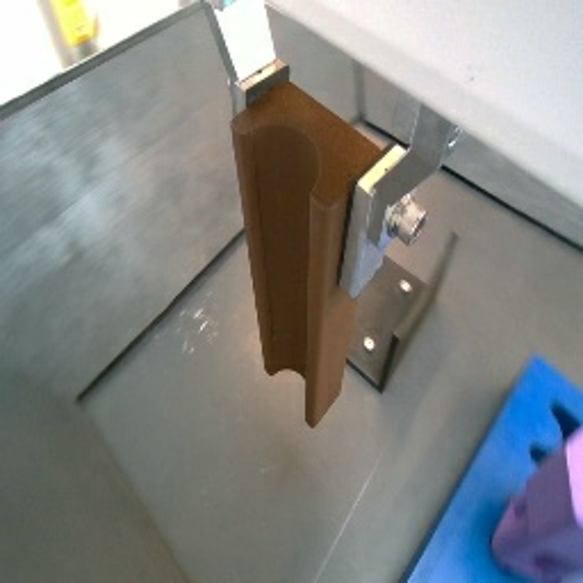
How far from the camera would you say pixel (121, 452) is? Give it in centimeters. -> About 33.1 centimeters.
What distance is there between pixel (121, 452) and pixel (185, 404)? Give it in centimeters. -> approx 6.5 centimeters
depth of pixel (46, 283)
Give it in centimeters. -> Roughly 34.0 centimeters from the viewpoint.
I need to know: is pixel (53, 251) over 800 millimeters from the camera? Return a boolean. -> False
